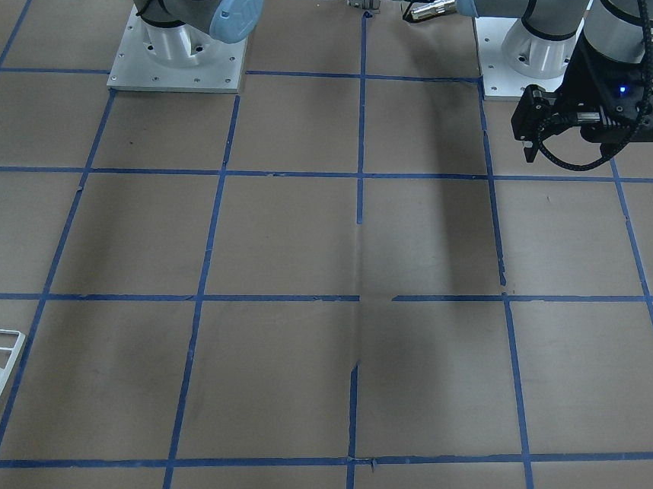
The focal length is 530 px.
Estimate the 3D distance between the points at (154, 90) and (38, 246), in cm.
36.3
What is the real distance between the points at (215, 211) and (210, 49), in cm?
37.3
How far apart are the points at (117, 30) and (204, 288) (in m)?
0.64
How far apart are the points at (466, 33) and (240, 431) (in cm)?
89.8
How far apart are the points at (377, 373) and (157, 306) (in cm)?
36.1
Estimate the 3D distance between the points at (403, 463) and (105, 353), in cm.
47.0
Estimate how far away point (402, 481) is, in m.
0.72
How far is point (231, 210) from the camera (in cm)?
92.0
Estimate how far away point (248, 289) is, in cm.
85.2
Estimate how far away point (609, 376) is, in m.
0.81
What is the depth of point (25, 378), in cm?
76.7
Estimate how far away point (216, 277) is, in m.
0.86
